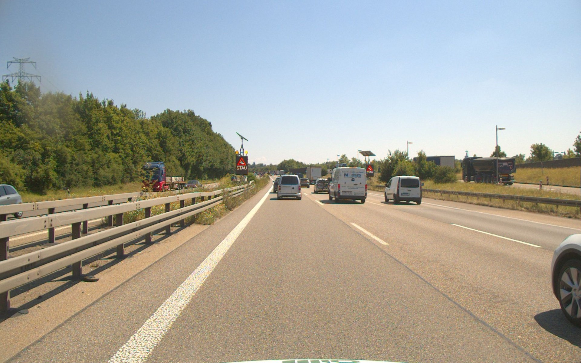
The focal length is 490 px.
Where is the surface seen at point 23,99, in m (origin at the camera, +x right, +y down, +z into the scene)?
(-33.80, -9.36, 60.84)

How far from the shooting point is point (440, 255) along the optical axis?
33.3 feet

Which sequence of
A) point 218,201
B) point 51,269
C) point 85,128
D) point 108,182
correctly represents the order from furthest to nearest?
point 108,182
point 85,128
point 218,201
point 51,269

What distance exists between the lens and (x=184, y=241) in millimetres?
11859

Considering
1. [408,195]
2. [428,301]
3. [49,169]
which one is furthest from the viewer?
[49,169]

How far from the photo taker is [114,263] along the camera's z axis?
8938 mm

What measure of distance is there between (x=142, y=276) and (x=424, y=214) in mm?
16415

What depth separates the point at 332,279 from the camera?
24.5ft

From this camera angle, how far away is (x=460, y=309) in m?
5.90

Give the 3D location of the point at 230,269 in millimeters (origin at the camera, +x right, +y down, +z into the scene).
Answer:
(-1103, 1470, 8268)

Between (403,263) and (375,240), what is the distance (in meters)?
3.31

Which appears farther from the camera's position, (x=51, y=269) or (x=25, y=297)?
(x=25, y=297)

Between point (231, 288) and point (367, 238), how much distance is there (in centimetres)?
642

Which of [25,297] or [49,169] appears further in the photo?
[49,169]

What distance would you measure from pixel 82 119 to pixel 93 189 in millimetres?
10977

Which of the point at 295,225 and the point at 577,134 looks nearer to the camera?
the point at 295,225

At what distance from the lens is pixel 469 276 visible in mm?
8008

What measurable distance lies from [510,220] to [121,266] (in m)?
15.3

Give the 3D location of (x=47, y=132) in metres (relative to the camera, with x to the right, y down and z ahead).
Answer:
(-32.29, -5.78, 63.69)

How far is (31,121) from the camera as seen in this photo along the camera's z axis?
58.5 m

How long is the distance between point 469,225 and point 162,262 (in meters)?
11.6

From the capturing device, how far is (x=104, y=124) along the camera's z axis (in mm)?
78651

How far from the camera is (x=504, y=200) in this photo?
29.6m
